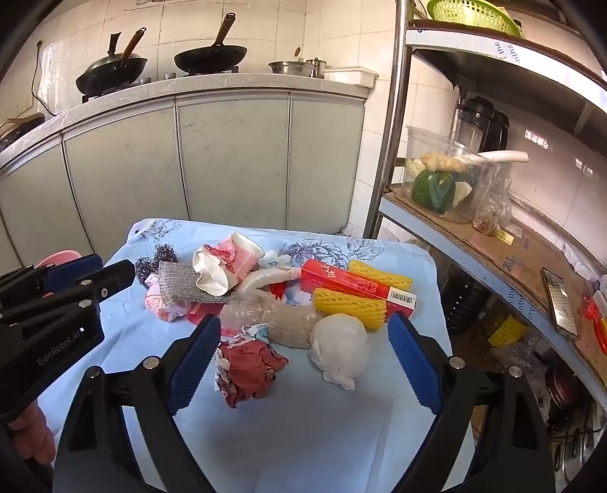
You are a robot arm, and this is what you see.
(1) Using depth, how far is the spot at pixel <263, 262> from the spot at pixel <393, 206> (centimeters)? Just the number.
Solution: 31.2
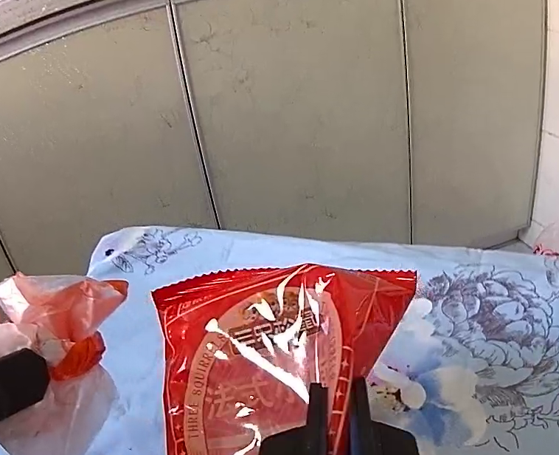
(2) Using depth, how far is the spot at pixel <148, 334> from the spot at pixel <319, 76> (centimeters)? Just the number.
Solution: 57.0
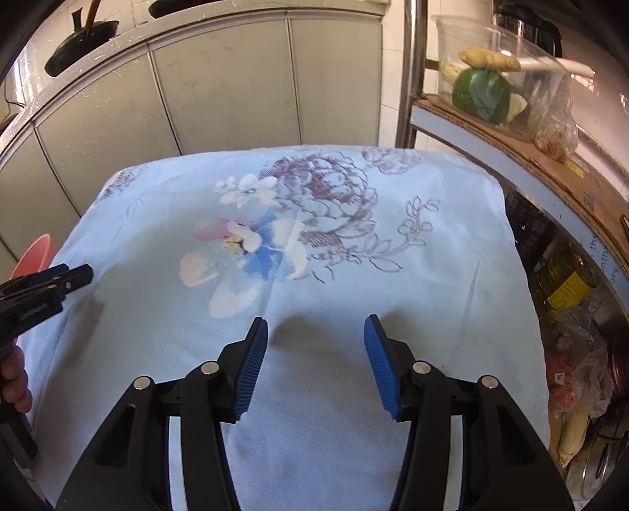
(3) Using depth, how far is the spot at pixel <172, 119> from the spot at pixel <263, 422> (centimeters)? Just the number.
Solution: 71.2
